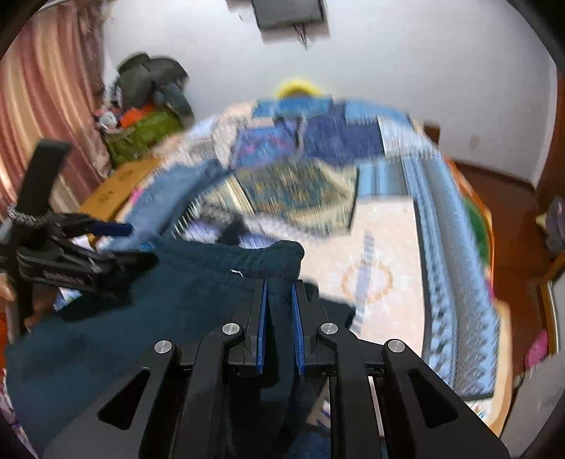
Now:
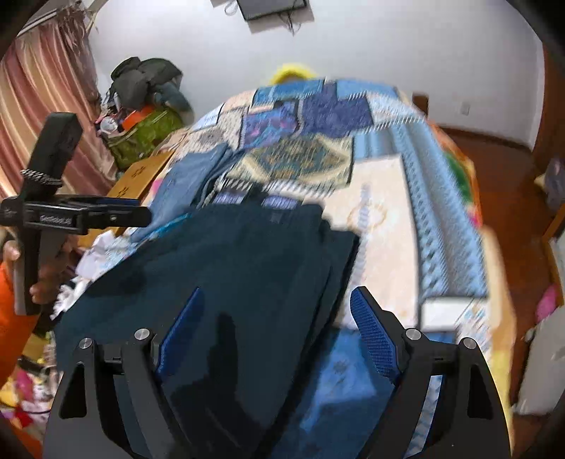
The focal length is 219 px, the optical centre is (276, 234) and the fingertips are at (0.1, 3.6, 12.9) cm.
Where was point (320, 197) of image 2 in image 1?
[314, 243]
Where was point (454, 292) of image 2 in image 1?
[461, 392]
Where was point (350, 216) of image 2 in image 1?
[347, 277]
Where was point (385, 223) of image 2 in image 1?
[391, 292]
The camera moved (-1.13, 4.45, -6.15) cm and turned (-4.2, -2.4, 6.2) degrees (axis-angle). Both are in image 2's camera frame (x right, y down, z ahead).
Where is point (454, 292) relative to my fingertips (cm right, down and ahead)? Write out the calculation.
Same point in image 1: (461, 392)
Lens distortion: too large to triangulate
Estimated depth ≈ 15.1 cm
Right of the camera ≈ 17.0 cm
Down from the camera ≈ 5.6 cm
Offset = (right, down, depth) − fingertips = (17.0, 5.6, 15.1) − (0.1, 3.6, 12.9) = (16.9, 2.0, 2.2) cm
Would closing now pinch that exact spot? no
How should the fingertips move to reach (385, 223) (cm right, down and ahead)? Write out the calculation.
Same point in image 1: (391, 292)
Lens distortion: too large to triangulate
Estimated depth ≈ 24.2 cm
Right of the camera ≈ 13.3 cm
Down from the camera ≈ -1.3 cm
Offset = (right, down, depth) − fingertips = (13.3, -1.3, 24.2) − (0.1, 3.6, 12.9) = (13.2, -4.9, 11.3) cm
Would closing now pinch that exact spot? no
